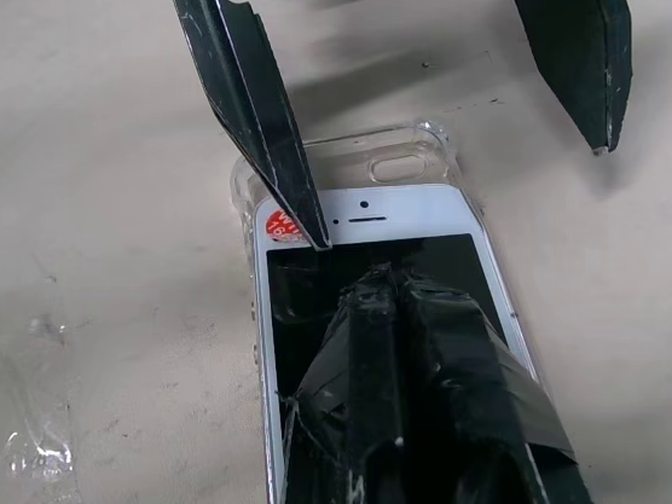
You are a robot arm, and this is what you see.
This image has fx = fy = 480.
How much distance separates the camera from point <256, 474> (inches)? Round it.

approximately 4 in

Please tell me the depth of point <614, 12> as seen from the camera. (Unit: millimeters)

approximately 108 mm

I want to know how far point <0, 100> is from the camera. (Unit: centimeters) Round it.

approximately 15 cm

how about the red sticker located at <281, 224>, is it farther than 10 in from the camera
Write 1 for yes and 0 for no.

0

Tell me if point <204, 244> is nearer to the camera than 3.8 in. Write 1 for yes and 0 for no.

0

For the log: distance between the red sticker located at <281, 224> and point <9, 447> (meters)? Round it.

approximately 0.08 m

